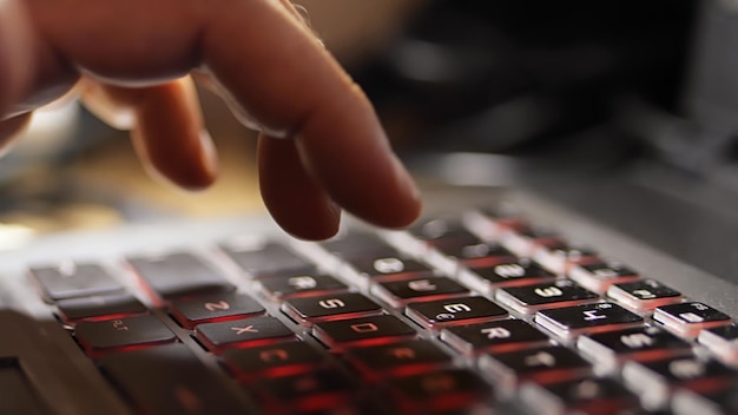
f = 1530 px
Operator: The keycap @ column 632, row 346 — how long is it?
Robot: 1.7cm
Operator: Could you work out the distance between the keyboard key @ column 534, row 367 and the keycap @ column 632, row 346?
Robot: 1.7cm
Operator: Give me the longest visible dimension of the keyboard key @ column 534, row 367.
Robot: 1.5cm
Operator: How far from the camera would you say the keycap @ column 632, row 346 is?
Robot: 22.6cm
Operator: What's the camera's distance to the keyboard key @ column 534, row 367?
Robot: 21.9cm
